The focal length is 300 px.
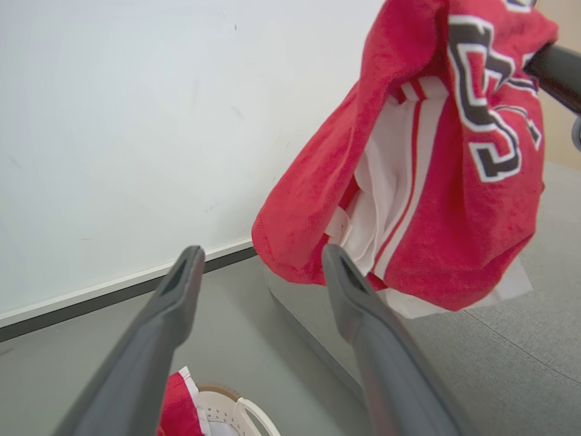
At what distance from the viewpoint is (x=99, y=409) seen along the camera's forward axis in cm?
5.0

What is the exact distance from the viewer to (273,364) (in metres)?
0.623

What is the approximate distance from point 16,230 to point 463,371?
0.737 meters

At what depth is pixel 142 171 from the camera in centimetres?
58.5

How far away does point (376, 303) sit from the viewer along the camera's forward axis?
8.1cm

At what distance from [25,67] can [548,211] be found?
0.919 meters

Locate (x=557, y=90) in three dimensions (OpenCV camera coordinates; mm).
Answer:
(147, -71, 176)

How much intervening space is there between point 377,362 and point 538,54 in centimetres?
20.4

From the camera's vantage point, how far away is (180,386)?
15.26 inches

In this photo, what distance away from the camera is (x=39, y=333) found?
56.4cm

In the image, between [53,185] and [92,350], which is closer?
[53,185]

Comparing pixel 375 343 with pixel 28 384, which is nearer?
pixel 375 343

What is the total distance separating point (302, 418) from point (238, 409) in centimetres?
19.4

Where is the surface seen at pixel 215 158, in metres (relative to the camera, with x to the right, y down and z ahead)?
(-0.176, -0.140, 0.689)

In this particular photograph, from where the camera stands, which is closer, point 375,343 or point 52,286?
point 375,343

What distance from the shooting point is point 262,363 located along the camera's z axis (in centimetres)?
62.1

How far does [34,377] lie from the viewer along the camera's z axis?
0.486 metres

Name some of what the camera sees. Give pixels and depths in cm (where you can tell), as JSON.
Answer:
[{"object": "jersey", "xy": [474, 212]}, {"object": "sofa", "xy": [564, 351], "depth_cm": 35.2}]
